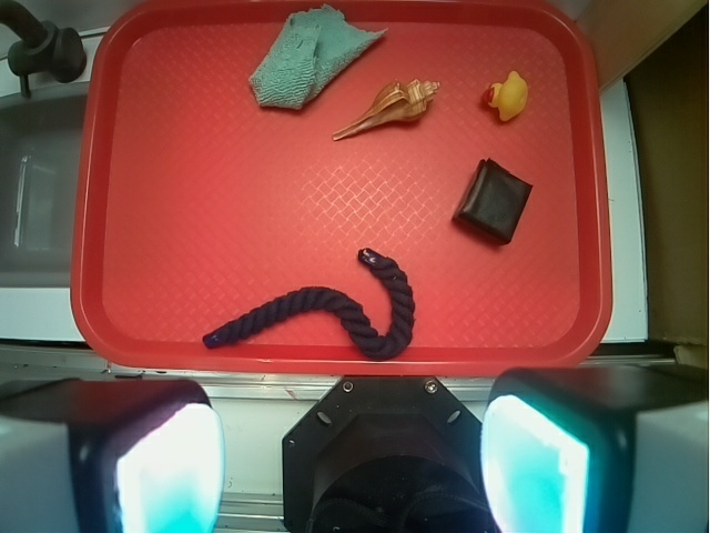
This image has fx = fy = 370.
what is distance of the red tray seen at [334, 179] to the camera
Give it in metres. roughly 0.270 metres
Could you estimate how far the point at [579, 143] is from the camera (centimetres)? roughly 26.7 centimetres
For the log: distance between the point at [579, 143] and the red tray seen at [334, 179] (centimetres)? roughly 18.9 centimetres
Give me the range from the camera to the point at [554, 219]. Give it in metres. roughly 0.266 metres
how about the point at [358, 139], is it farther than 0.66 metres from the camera no
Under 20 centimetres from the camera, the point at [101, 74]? no
